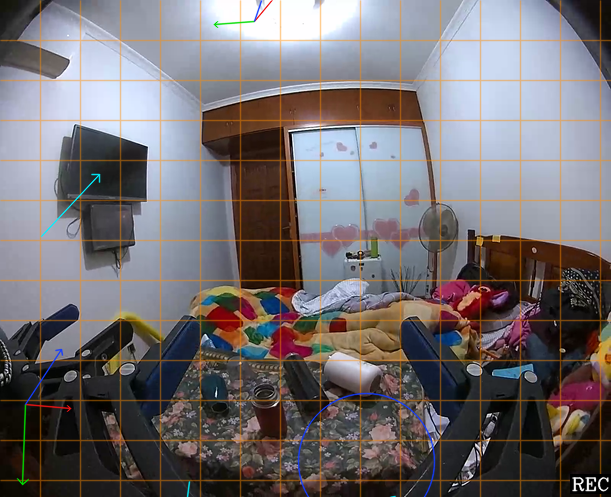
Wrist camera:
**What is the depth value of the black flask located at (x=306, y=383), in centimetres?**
~47.6 centimetres

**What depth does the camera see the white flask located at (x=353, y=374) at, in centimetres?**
~47.3 centimetres

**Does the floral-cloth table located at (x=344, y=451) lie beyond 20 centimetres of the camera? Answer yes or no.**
yes

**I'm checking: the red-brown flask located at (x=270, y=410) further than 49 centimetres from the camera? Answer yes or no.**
no

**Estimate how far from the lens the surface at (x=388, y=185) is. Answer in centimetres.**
~218.1 centimetres

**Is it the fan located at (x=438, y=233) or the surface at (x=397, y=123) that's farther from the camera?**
the surface at (x=397, y=123)

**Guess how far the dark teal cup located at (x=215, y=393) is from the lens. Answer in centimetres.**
~45.4 centimetres

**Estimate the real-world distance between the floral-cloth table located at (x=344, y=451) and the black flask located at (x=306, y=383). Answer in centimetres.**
~18.8 centimetres

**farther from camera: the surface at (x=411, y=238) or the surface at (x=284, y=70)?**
the surface at (x=411, y=238)

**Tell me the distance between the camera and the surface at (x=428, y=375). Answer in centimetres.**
~8.4 centimetres

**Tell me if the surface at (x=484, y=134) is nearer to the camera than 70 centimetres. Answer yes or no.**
no

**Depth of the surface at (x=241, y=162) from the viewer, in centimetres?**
~295.1 centimetres

